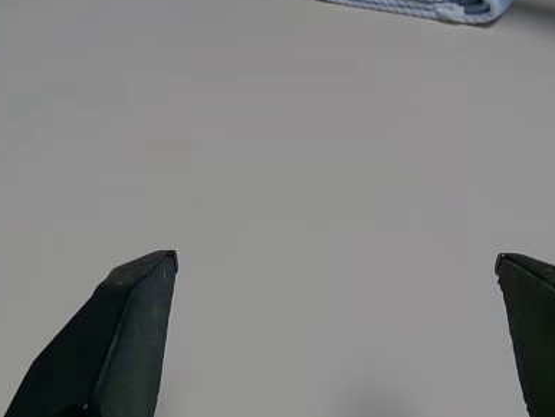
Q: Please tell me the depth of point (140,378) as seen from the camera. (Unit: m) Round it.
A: 0.10 m.
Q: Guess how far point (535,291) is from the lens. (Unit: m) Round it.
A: 0.10 m.
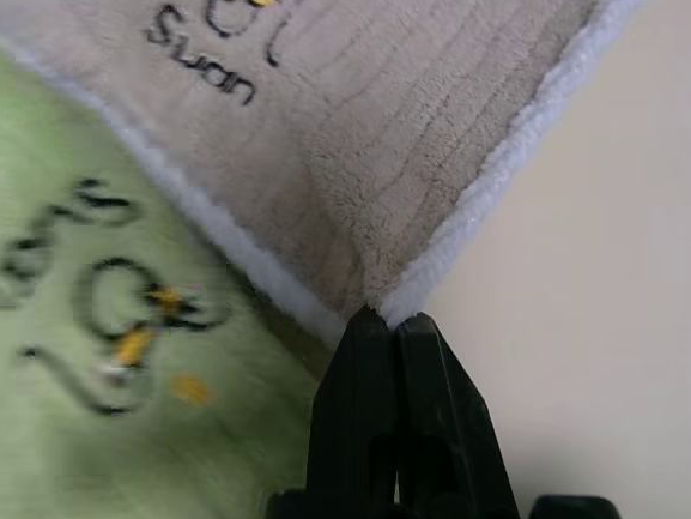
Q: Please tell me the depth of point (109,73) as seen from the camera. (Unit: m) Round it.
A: 0.17 m.
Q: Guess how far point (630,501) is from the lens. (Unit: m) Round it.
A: 0.13 m.
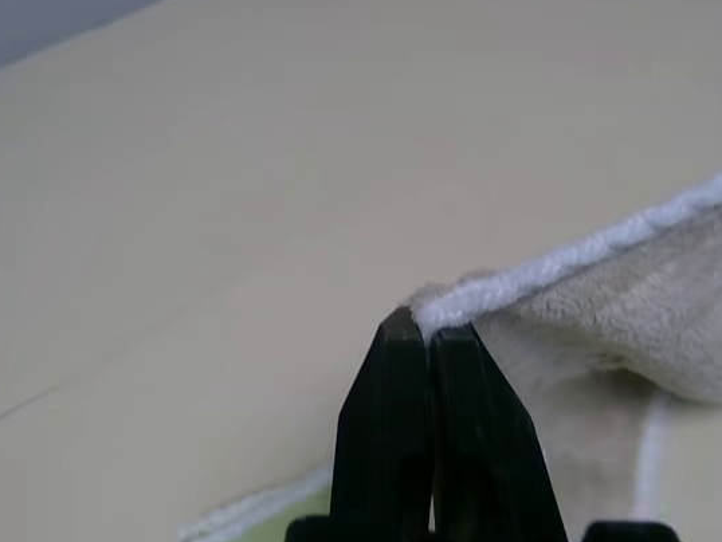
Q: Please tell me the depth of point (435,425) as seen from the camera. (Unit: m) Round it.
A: 0.09 m.
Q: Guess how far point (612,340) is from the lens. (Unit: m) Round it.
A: 0.16 m.
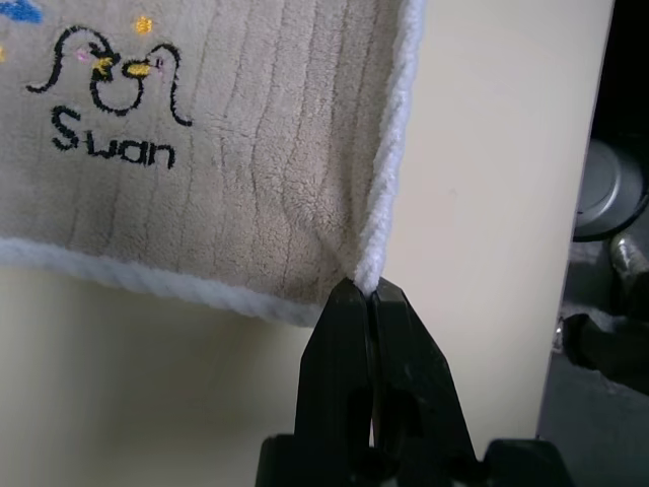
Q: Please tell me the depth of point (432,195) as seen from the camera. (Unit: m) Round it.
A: 0.18 m.
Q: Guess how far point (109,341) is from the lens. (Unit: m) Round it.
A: 0.15 m.
